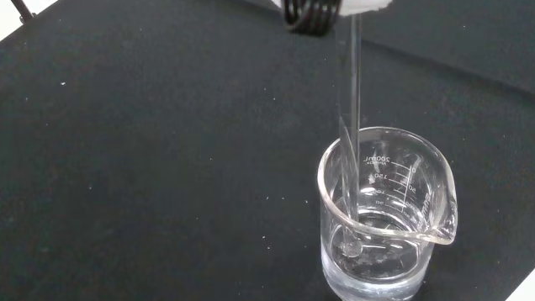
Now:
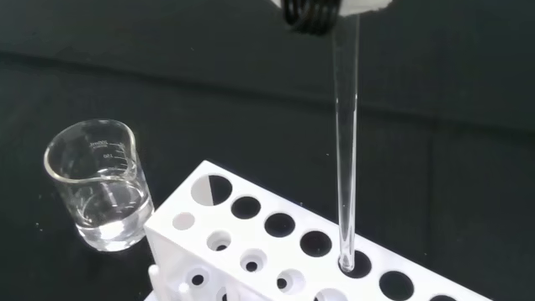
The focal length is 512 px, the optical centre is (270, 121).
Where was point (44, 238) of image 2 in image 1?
[272, 262]
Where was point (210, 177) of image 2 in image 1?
out of view
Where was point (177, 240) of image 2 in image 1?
out of view
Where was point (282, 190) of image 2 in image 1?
out of view
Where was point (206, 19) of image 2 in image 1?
out of view
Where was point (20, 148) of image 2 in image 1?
[245, 126]
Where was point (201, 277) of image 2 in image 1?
out of view
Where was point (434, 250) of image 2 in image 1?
out of view
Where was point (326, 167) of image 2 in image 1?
out of view
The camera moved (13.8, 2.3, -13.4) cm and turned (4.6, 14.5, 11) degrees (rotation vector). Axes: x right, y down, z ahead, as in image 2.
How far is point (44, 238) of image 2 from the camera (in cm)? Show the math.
Match in image 1: (272, 262)
Lens distortion: small
Corrected for the turn = (272, 262) rotated by (-4.6, -14.5, -11) degrees = (172, 321)
Parallax in x = 172 - 44 = 128 px
Pixels from centre = 172 - 270 = -98 px
Depth = (focal length * move right - pixels from centre * move ahead) / parallax = (512 * 13.8 - (-98) * (-13.4)) / 128 = (7065.6 - 1313.2) / 128 = 5752.4 / 128 = 44.9 cm
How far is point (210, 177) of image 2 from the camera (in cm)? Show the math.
Match in image 1: out of view, so can't triangulate
Estimated depth: about 40.3 cm
